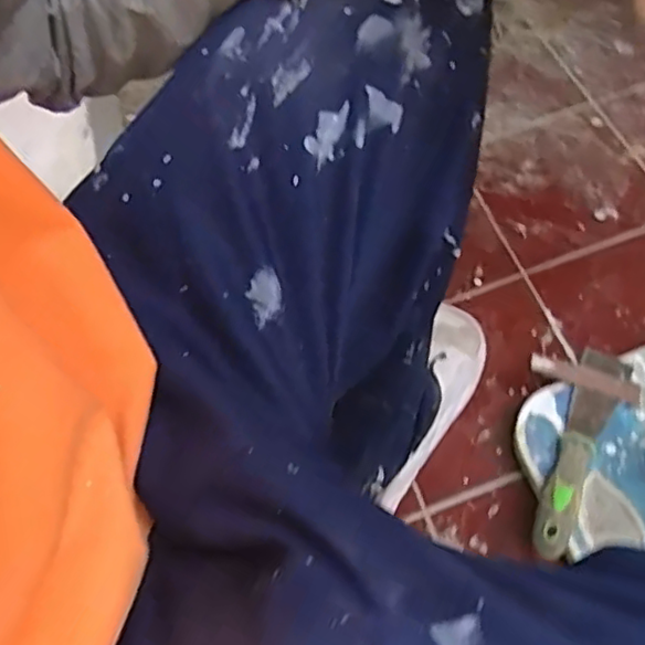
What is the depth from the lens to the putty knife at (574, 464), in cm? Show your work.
Edges: (554, 360), (556, 561)
True span parallel to the image plane ~ 18.0 cm
Span in pixels = sqrt((556 - 554)**2 + (561 - 360)**2) = 201 px
Focal length ~ 700 px
Depth = focal length * true span / span in pixels = 700 * 18.0 / 201 = 62.7 cm
